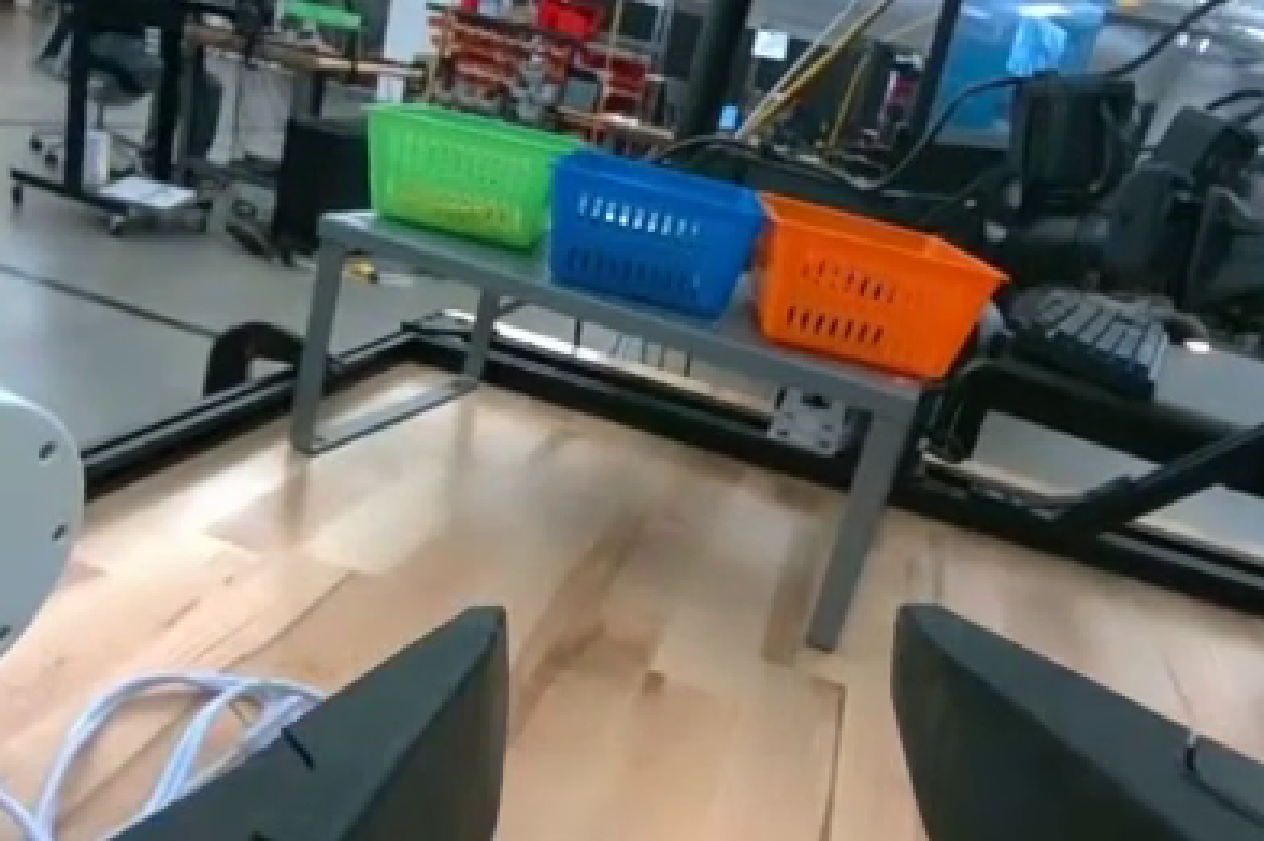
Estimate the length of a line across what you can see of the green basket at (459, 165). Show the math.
Real size ≈ 6.2 cm
Edge pixels: (451, 230), (478, 117)
Size in pixels = √((478 - 451)² + (230 - 117)²) = 116 px
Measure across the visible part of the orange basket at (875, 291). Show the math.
Real size ≈ 10.7 cm
Edge pixels: (760, 263), (978, 322)
Size in pixels = √((978 - 760)² + (322 - 263)²) = 226 px
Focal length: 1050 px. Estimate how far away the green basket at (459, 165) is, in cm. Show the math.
Distance from the camera = focal length · real size / size in pixels = 1050 · 6.2 / 116 = 56.1 cm
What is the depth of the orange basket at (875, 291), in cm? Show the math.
Distance from the camera = focal length · real size / size in pixels = 1050 · 10.7 / 226 = 49.7 cm
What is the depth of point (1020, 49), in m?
1.127
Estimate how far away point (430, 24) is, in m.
4.287
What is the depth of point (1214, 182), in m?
0.590
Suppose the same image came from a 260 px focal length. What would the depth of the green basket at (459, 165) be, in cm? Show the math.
Distance from the camera = focal length · real size / size in pixels = 260 · 6.2 / 116 = 13.9 cm
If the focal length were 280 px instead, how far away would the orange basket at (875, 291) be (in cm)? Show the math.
Distance from the camera = focal length · real size / size in pixels = 280 · 10.7 / 226 = 13.3 cm
